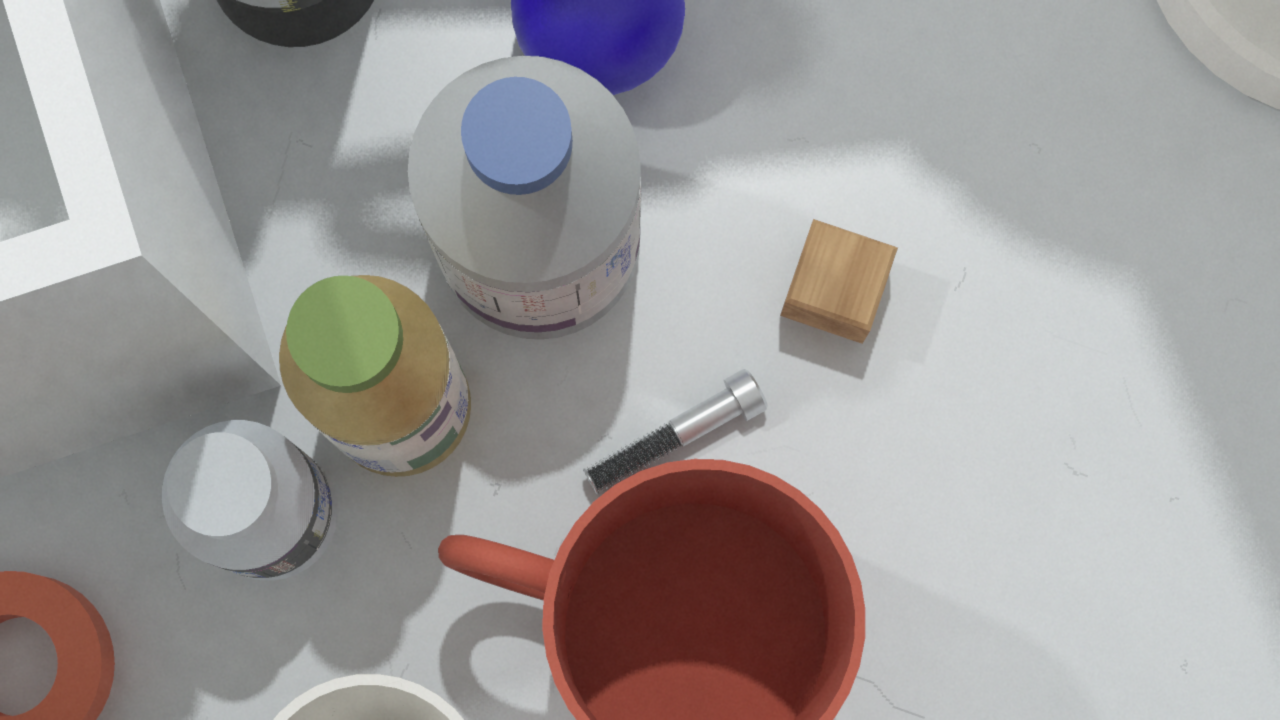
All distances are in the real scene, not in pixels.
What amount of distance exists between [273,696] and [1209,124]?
363 millimetres

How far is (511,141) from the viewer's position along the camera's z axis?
63.7cm

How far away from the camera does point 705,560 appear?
76.2 centimetres

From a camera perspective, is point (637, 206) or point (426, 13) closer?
point (637, 206)

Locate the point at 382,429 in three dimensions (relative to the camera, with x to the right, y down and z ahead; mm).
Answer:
(-73, 20, 664)

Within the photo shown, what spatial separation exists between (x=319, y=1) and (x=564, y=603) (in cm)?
20.8

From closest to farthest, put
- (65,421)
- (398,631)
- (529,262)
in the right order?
(529,262), (65,421), (398,631)

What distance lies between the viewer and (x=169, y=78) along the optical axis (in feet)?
2.441

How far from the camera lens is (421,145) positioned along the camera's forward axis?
0.677 metres

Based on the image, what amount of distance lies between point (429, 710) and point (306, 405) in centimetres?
10.0

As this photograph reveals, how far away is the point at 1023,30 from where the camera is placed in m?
0.793

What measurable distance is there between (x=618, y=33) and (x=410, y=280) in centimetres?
11.1

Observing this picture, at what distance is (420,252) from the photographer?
78.1cm

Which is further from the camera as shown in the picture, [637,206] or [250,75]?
[250,75]

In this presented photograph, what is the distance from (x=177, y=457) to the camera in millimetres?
677

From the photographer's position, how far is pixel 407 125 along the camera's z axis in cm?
78.8

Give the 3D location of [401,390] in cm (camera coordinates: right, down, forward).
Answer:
(-6.6, 0.8, 65.3)
